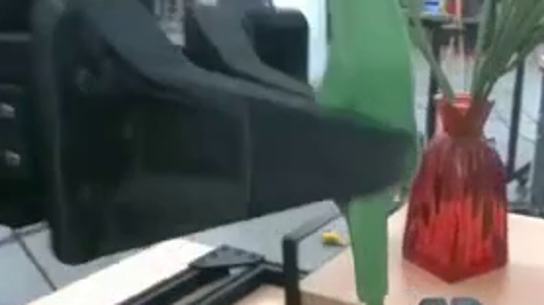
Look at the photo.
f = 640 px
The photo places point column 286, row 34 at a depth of 23.9 cm.
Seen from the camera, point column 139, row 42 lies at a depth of 15.4 cm.
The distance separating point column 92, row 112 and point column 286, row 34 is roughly 10.6 cm.
